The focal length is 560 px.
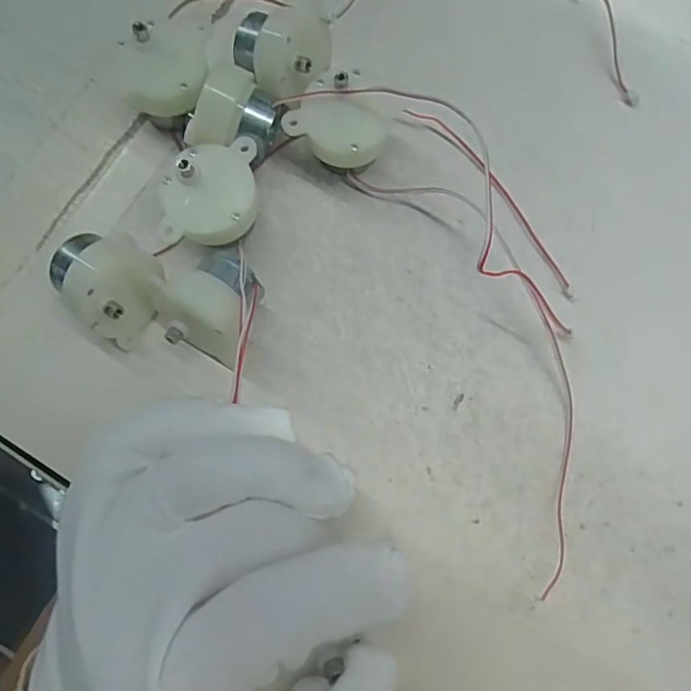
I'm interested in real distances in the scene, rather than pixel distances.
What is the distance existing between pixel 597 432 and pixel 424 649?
95mm

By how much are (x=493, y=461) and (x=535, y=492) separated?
18 mm

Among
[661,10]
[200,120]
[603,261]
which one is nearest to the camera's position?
[200,120]

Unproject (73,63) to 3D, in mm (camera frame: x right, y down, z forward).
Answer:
(-110, -113, 227)

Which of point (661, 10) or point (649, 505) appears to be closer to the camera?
point (649, 505)

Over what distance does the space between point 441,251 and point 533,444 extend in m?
0.078

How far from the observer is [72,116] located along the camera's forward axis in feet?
0.730

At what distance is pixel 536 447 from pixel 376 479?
5.8 cm

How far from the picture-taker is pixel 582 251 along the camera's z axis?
0.694ft

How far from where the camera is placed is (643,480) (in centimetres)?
19.8

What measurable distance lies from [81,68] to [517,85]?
175mm

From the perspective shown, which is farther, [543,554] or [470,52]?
[470,52]

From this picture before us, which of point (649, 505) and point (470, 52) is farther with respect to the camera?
point (470, 52)

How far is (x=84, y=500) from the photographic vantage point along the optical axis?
16.1 cm

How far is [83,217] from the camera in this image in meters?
0.215

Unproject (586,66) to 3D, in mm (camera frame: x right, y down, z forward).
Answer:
(96, -111, 225)

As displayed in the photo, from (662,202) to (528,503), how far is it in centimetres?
12.6

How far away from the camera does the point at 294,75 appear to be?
0.200 m

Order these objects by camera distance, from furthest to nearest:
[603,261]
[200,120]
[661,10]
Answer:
[661,10], [603,261], [200,120]

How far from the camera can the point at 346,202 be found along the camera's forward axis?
216 millimetres

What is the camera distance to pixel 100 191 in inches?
8.45

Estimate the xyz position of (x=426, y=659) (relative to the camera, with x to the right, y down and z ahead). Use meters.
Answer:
(0.026, 0.102, 0.183)

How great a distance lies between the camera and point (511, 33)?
0.227 meters
